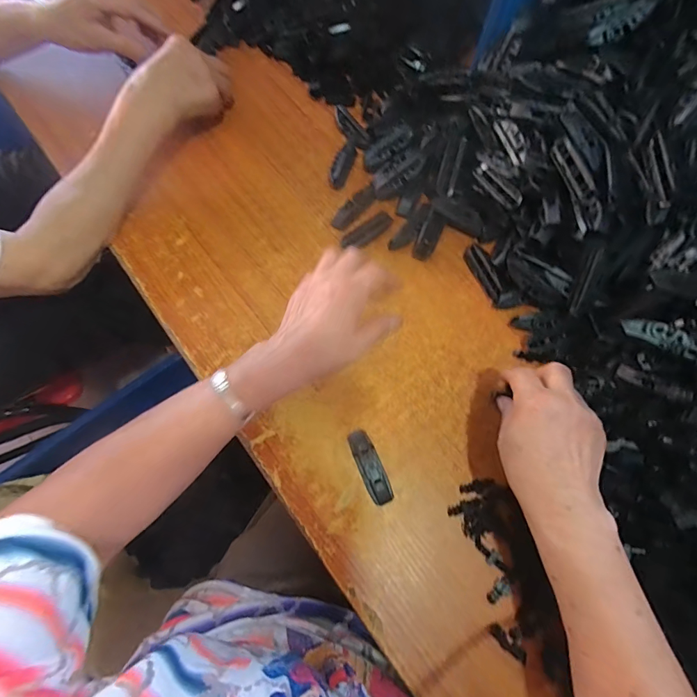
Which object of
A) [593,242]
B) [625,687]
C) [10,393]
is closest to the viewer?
[625,687]

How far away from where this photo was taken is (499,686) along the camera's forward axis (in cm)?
33.8

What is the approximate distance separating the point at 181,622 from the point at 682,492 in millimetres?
457

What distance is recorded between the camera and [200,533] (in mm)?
882

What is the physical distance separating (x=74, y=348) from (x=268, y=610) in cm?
47.1

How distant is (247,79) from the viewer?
0.566 meters

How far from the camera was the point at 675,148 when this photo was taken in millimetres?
373

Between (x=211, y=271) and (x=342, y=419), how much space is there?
0.770 ft

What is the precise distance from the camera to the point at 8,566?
0.751 ft

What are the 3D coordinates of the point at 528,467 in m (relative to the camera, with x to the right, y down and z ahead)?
(0.136, 0.090, 0.298)

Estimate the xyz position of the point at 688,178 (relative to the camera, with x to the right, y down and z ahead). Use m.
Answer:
(0.313, -0.157, 0.362)

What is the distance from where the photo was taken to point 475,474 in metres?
0.393

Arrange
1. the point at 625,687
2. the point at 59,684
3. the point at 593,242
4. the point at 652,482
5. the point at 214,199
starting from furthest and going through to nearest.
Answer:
the point at 214,199
the point at 593,242
the point at 652,482
the point at 625,687
the point at 59,684

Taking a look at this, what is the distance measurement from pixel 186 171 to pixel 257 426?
1.148 ft

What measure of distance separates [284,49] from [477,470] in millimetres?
622

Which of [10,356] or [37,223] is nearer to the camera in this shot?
[37,223]

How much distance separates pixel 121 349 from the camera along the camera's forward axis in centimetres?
63.6

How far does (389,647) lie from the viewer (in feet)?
1.135

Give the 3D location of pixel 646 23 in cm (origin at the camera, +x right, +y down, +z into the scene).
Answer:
(30.4, -33.2, 40.1)

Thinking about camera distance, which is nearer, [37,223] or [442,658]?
[442,658]

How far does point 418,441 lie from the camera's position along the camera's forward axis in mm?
402

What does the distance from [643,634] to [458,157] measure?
1.525 ft

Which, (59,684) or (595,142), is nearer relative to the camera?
(59,684)
